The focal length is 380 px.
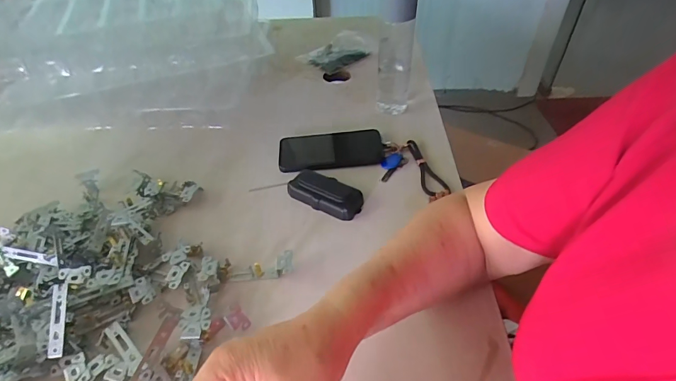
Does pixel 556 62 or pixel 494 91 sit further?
pixel 494 91

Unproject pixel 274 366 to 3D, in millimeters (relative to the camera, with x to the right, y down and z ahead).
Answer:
(-38, 107, 227)

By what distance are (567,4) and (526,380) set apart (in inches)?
79.30

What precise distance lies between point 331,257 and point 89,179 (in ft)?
1.279

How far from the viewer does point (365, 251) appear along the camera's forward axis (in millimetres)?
462

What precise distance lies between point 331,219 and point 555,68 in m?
1.957

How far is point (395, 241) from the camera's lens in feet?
1.181

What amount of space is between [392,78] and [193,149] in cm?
38.3

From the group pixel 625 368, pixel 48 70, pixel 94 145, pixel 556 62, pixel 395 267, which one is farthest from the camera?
pixel 556 62

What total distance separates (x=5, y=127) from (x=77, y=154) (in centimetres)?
9.3

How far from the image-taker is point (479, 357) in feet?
1.211

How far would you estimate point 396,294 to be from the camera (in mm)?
306

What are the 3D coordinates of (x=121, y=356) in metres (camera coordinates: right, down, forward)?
(-0.209, 0.160, 0.362)

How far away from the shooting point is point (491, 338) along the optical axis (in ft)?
1.267

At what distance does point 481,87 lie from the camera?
7.207 ft

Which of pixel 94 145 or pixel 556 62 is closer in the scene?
pixel 94 145

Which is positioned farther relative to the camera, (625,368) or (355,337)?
(355,337)

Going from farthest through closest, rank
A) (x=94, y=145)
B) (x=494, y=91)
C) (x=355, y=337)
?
1. (x=494, y=91)
2. (x=94, y=145)
3. (x=355, y=337)

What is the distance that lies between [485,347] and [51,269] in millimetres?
488

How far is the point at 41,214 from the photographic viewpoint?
488 mm

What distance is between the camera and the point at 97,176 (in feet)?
1.853

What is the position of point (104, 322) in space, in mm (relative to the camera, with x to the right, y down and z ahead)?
(-254, 144, 407)

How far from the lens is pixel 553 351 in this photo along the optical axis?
24.4 cm
